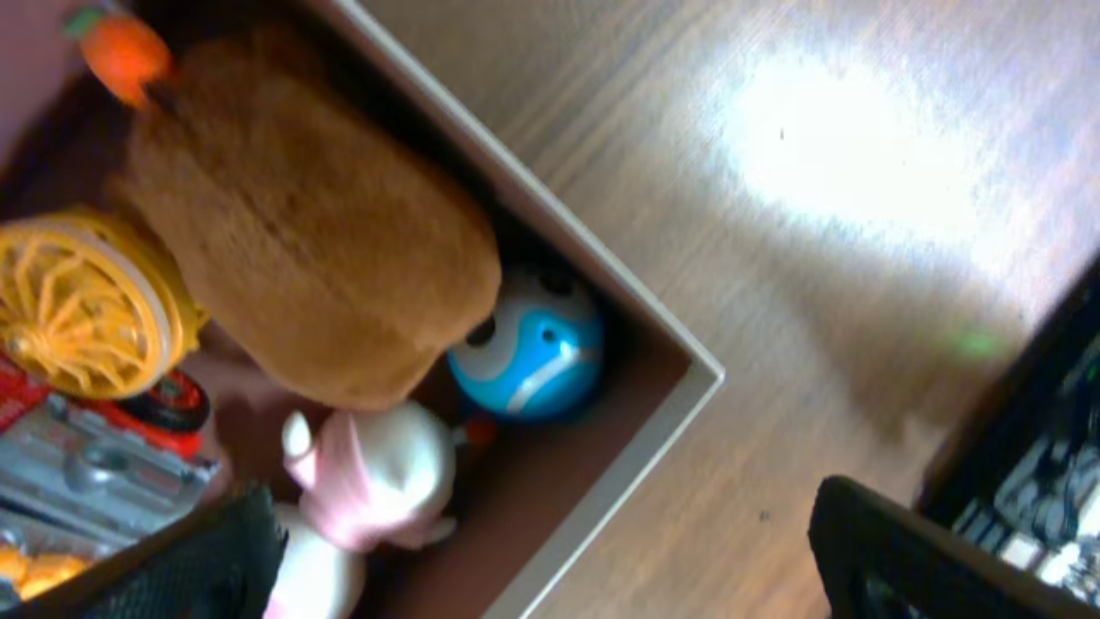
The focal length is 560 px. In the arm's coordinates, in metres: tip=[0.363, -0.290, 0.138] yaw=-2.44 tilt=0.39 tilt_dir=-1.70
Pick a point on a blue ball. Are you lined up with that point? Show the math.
Blue ball: at (525, 361)
Spot straight below the gripper: (462, 350)
Error right in the picture ≈ 0.019 m
Error up in the picture ≈ -0.002 m
Picture right, in the arm's axes = (cos(yaw), sin(yaw)) = (cos(-2.44), sin(-2.44)) = (-0.764, -0.645)
Picture up, in the arm's axes = (-sin(yaw), cos(yaw)) = (0.645, -0.764)
Move = error right × picture right + error up × picture up = 0.019 × (-0.764, -0.645) + (-0.002) × (0.645, -0.764) = (-0.016, -0.011) m
Target = tip + move = (0.363, -0.290) + (-0.016, -0.011) = (0.347, -0.301) m
Length of the move = √((-0.016)² + (-0.011)²) = 0.019 m
Lined up (within 0.02 m)? 0.019 < 0.02, so yes
